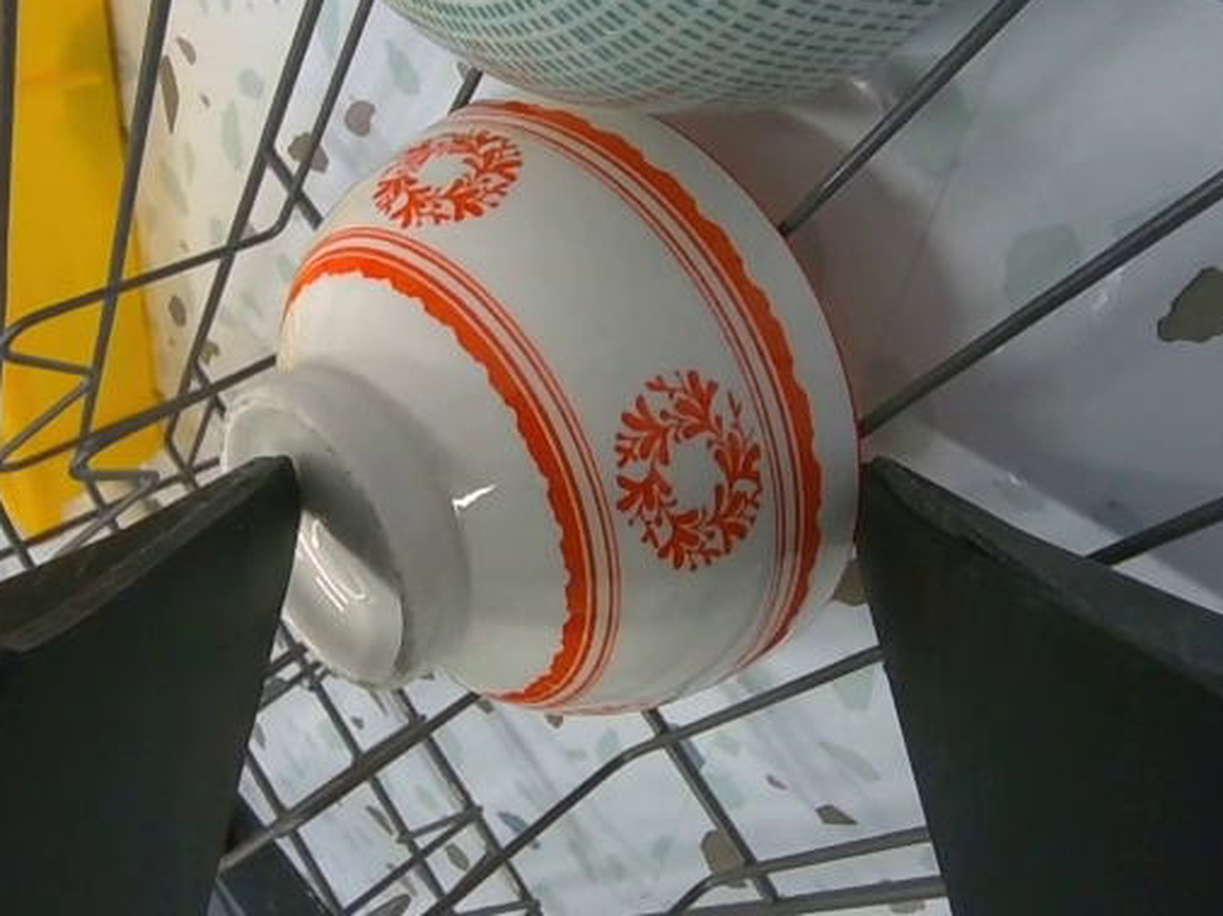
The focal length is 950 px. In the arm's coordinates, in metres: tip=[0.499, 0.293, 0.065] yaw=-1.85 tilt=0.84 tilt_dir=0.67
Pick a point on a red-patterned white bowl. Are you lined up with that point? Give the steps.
Red-patterned white bowl: pixel (554, 397)
Spot straight below the gripper: (573, 464)
Gap right in the image ≈ 0.011 m
Gap up in the image ≈ 0.022 m
Image right, in the arm's axes = (cos(yaw), sin(yaw)) = (cos(-1.85), sin(-1.85)) = (-0.276, -0.961)
Image up, in the arm's axes = (-sin(yaw), cos(yaw)) = (0.961, -0.276)
Move = gap right × image right + gap up × image up = 0.011 × (-0.276, -0.961) + 0.022 × (0.961, -0.276) = (0.018, -0.017) m
New position = tip + move = (0.499, 0.293) + (0.018, -0.017) = (0.517, 0.276) m
Length of the move = √(0.018² + (-0.017)²) = 0.025 m
Lined up (within 0.02 m)? 0.025 ≥ 0.02, so no
